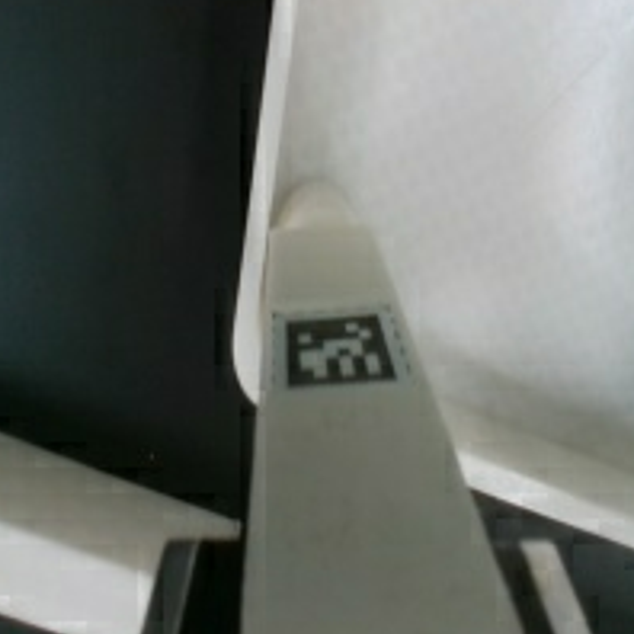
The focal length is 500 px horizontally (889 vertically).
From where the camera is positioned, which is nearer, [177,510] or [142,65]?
[142,65]

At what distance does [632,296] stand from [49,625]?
22.5 cm

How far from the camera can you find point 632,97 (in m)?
0.18

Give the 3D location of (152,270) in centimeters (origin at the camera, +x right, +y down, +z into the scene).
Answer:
(-6.0, -1.0, 18.5)

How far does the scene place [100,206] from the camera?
18.0cm

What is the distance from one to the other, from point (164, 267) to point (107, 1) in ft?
0.17

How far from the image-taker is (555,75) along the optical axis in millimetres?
180

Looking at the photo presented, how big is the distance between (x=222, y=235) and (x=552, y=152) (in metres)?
0.12

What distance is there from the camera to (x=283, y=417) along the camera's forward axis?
0.08 metres

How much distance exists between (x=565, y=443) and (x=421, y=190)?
3.43 inches

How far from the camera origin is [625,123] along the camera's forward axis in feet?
0.60

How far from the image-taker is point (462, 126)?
18.1 centimetres

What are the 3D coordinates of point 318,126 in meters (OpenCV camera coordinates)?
(0.001, -0.038, 0.178)

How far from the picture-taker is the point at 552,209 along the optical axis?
189 mm

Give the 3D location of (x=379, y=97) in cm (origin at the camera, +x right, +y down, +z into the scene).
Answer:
(2.2, -4.3, 17.7)

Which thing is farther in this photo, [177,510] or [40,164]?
[177,510]

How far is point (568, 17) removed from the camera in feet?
0.58

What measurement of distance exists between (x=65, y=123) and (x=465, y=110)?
139 mm

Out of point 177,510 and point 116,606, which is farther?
point 177,510

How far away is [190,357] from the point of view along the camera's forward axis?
19.2cm

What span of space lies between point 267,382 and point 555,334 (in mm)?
153
